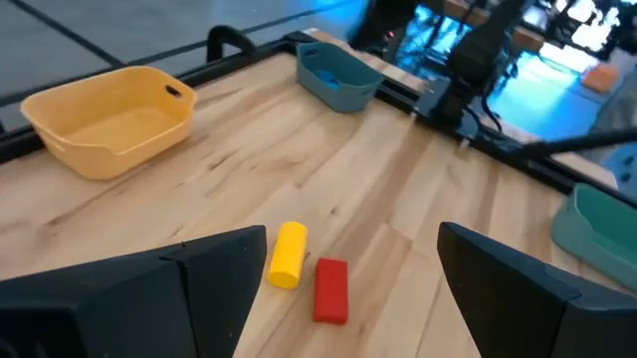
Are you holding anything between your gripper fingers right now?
No, nothing is held.
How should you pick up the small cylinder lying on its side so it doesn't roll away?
Grip it gently across its sides.
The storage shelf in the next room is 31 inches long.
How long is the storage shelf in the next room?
31 inches
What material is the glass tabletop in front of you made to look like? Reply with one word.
Wood
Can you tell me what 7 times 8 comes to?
Seven times eight is 56.
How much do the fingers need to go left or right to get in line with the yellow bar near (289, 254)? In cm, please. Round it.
left by 4 cm
